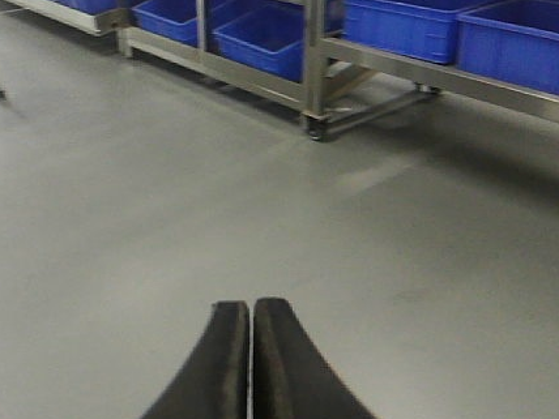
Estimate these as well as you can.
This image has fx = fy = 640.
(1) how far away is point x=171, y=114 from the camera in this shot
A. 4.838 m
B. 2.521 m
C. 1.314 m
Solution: B. 2.521 m
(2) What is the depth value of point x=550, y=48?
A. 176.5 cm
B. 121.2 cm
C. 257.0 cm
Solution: A. 176.5 cm
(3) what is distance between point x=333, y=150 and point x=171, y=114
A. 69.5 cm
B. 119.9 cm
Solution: A. 69.5 cm
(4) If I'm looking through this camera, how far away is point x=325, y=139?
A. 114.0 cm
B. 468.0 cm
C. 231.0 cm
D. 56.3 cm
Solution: C. 231.0 cm
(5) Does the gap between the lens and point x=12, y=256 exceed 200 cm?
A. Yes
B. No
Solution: B. No
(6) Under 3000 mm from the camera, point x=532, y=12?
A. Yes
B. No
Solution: A. Yes
